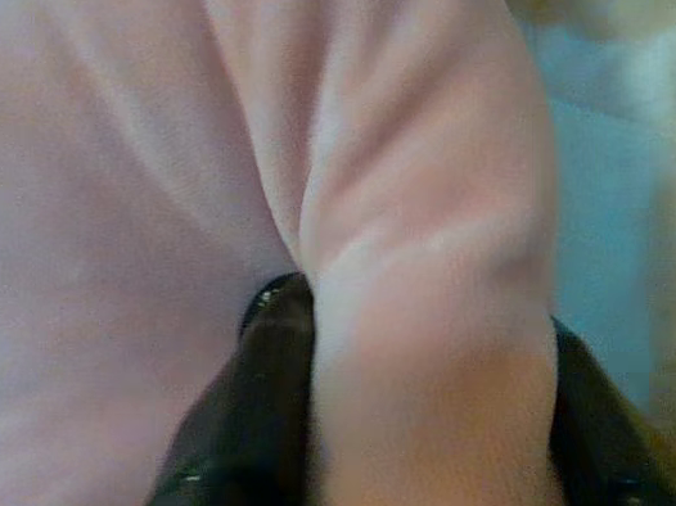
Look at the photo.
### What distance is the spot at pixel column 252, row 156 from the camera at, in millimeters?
92mm.

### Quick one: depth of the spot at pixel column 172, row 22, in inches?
3.5in.

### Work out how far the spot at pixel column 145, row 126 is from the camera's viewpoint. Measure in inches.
3.5in.

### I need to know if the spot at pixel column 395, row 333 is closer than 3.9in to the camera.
Yes.

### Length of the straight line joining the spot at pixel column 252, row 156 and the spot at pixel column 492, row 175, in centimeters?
4.1cm.

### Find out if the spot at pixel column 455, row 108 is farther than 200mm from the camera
No.

